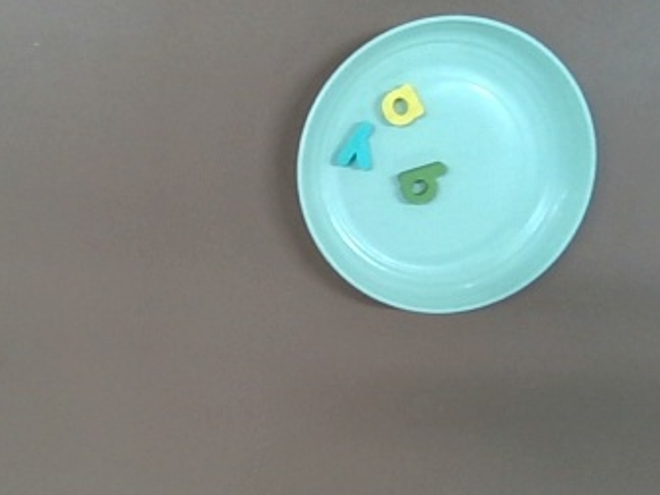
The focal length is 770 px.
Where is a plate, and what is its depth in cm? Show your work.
Location: (454, 237)
Edges: (298, 164), (595, 164)
Size in the image = 595 − 298 = 297 px
Actual size ≈ 19.7 cm
Distance = focal length × actual size ÷ size in the image = 770 × 19.7 ÷ 297 = 51.1 cm
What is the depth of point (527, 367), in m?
0.566
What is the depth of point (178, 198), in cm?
54.5
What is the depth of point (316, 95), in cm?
52.7
